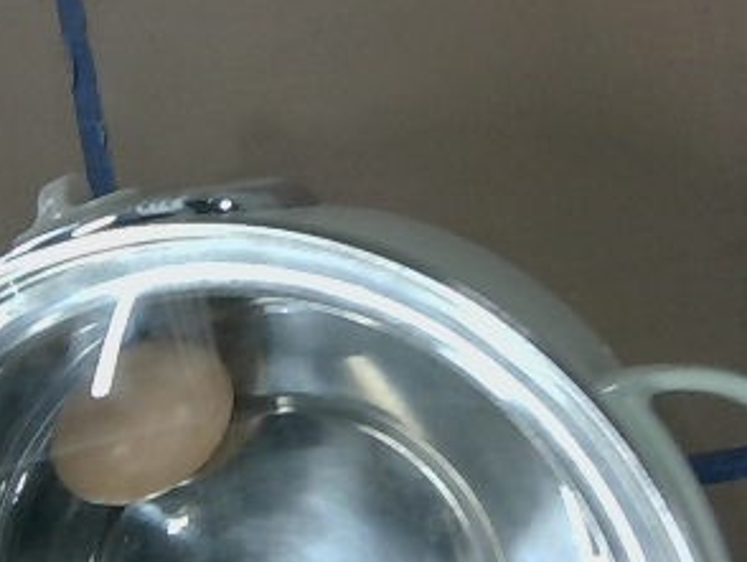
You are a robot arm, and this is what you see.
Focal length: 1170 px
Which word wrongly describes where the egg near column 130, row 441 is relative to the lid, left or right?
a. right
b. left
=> a. right
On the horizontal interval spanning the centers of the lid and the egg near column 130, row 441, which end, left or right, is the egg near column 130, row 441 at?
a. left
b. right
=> a. left
